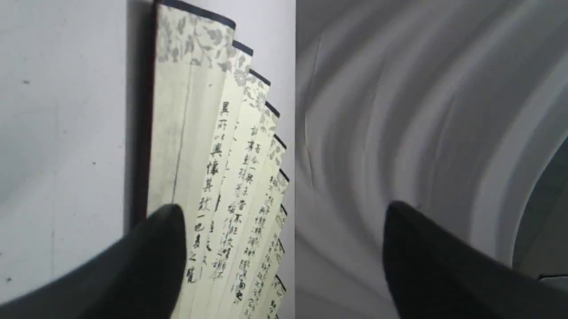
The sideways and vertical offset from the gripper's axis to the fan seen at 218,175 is 4.0 centimetres left and 4.1 centimetres down.
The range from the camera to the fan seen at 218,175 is 25.4 centimetres.
